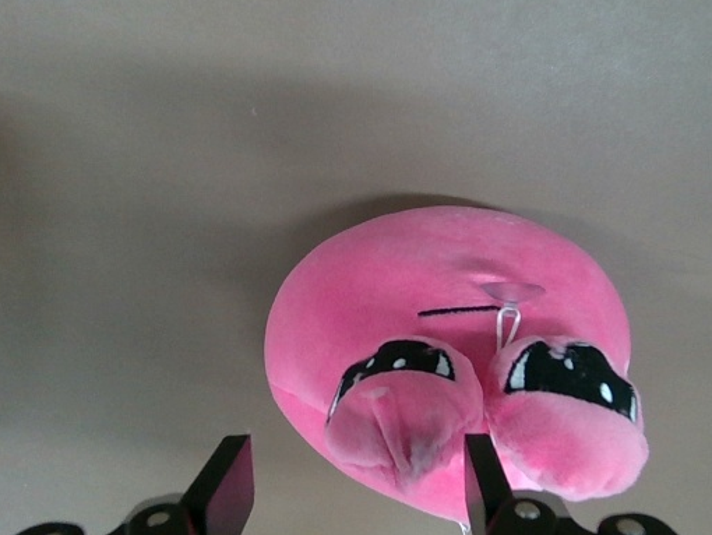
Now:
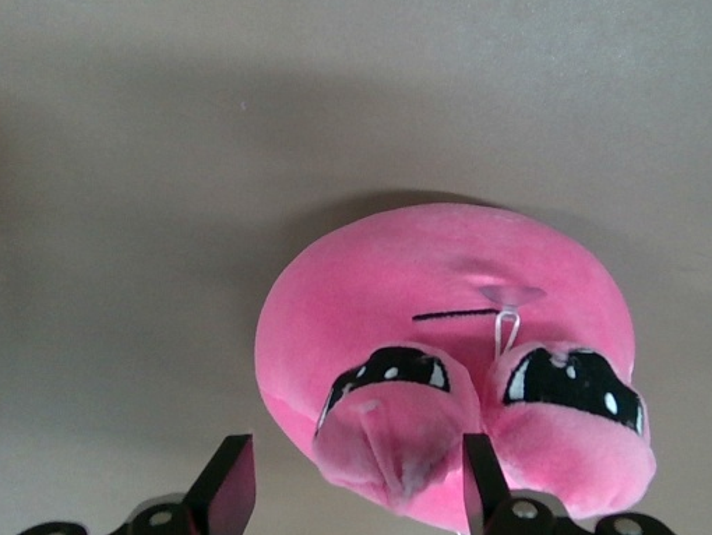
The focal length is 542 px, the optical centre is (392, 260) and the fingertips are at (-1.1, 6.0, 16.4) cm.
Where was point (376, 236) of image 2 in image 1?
[382, 237]
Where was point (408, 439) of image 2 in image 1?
[416, 423]
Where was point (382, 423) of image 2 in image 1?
[391, 409]
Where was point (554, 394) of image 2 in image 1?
[553, 384]
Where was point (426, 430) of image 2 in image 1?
[433, 415]
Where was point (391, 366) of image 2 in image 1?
[399, 357]
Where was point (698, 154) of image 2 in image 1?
[692, 160]
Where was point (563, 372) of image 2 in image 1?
[561, 363]
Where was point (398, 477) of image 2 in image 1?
[407, 458]
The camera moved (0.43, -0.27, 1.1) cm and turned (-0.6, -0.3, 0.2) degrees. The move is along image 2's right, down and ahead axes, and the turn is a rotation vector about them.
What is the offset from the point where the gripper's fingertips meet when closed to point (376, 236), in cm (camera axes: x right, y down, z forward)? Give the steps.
Same point in image 1: (382, 237)
Lens distortion: small
With the camera's turn undone = (382, 237) rotated by (0.6, 0.3, -0.2) degrees = (385, 231)
Parallax in x = 385 - 376 = 9 px, too small to triangulate
Depth by eye ≈ 25.1 cm
Right of the camera = (x - centre x) * depth / focal length = (376 - 392) * 25.1 / 542 = -0.7 cm
Down from the camera = (y - centre y) * depth / focal length = (236 - 260) * 25.1 / 542 = -1.1 cm
Offset = (right, down, depth) - fingertips = (-0.7, -1.1, 25.1) - (-1.1, 6.0, 16.4) = (0.4, -7.1, 8.7) cm
Would closing now pinch that exact spot? no
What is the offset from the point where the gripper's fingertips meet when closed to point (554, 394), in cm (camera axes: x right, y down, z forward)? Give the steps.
Same point in image 1: (553, 384)
Lens distortion: small
With the camera's turn undone = (553, 384) rotated by (0.6, 0.3, -0.2) degrees = (556, 378)
Parallax in y = 378 - 394 = -16 px
Pixels from centre = 378 - 260 = 118 px
Depth = (focal length * move down - pixels from centre * move ahead) / parallax = (542 * (-0.27) - 118 * 1.1) / (-16) = (-146.34 - 129.8) / (-16) = -276.14 / (-16) = 17.3 cm
Right of the camera = (x - centre x) * depth / focal length = (554 - 392) * 17.3 / 542 = 5.2 cm
Down from the camera = (y - centre y) * depth / focal length = (394 - 260) * 17.3 / 542 = 4.3 cm
Offset = (right, down, depth) - fingertips = (5.2, 4.3, 17.3) - (-1.1, 6.0, 16.4) = (6.3, -1.7, 0.9) cm
Would closing now pinch that exact spot? no
